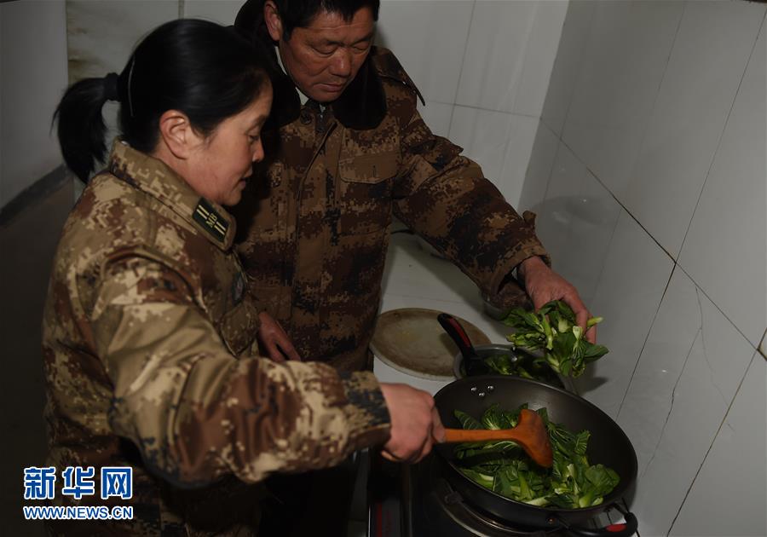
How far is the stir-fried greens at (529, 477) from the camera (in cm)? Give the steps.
Opposite edges: (455, 467), (618, 474)
True span ≈ 31.6 cm
Span in pixels = sqrt((618 - 455)^2 + (474 - 467)^2) = 163 px
Focal length ≈ 610 px
Distance = focal length * true span / span in pixels = 610 * 31.6 / 163 = 118.3 cm
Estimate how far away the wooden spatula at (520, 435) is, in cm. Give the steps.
Opposite edges: (444, 429), (553, 456)
True span ≈ 20.2 cm
Span in pixels = sqrt((553 - 444)^2 + (456 - 429)^2) = 112 px
Distance = focal length * true span / span in pixels = 610 * 20.2 / 112 = 110.0 cm
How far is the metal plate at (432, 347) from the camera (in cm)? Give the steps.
Opposite edges: (381, 313), (490, 344)
True span ≈ 33.4 cm
Span in pixels = sqrt((490 - 381)^2 + (344 - 313)^2) = 113 px
Distance = focal length * true span / span in pixels = 610 * 33.4 / 113 = 180.3 cm
